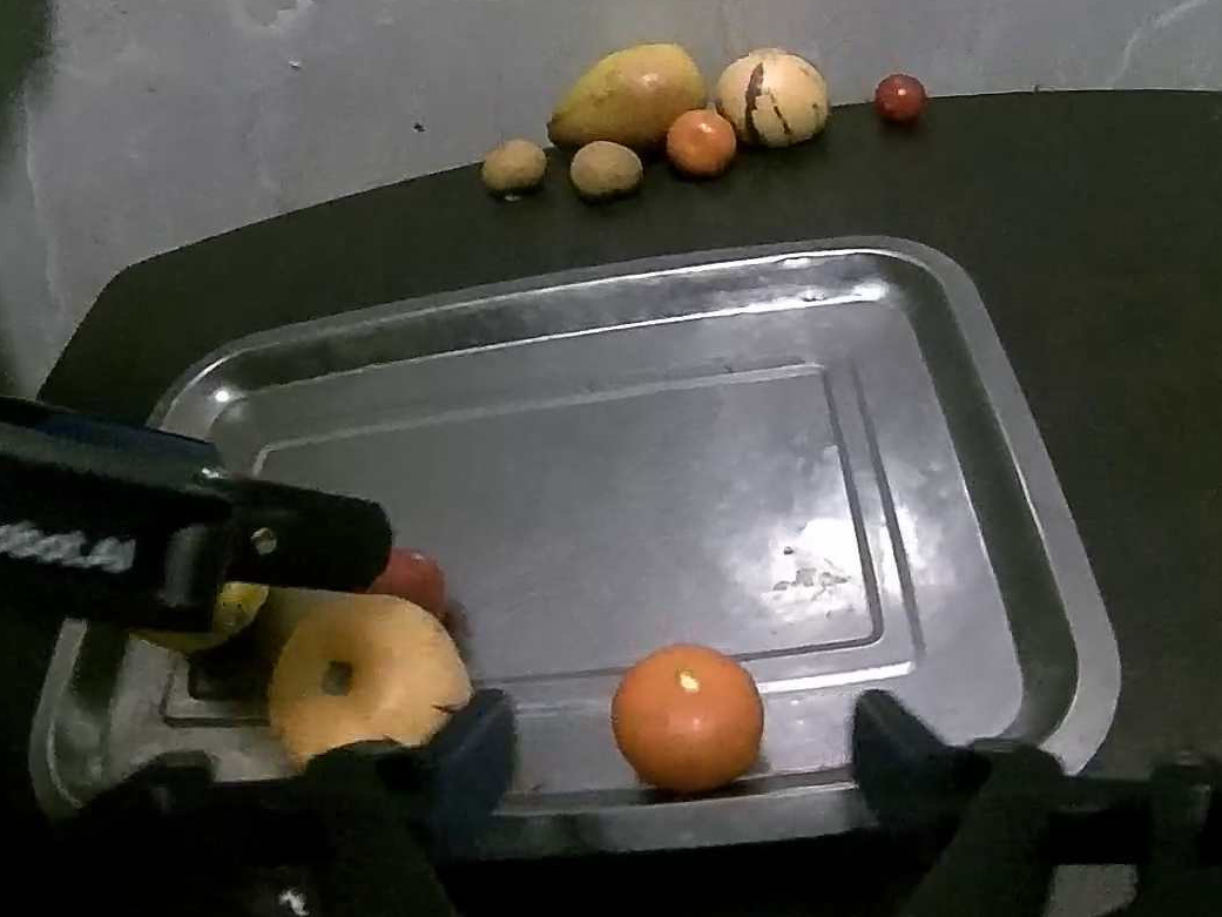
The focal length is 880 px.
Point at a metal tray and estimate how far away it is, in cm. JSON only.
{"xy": [922, 294], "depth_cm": 26.9}
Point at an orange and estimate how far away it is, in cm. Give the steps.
Pixel: (689, 719)
Opposite edges: (611, 720), (764, 720)
Size in pixels = 764 − 611 = 153 px
Actual size ≈ 3.0 cm
Distance = focal length × actual size / size in pixels = 880 × 3.0 / 153 = 17.3 cm
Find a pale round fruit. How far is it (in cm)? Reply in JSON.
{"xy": [771, 96], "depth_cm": 33.6}
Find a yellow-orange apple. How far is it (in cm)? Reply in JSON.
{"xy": [370, 675], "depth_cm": 16.9}
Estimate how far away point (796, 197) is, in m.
0.331
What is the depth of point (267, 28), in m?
0.331
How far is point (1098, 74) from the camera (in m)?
0.372
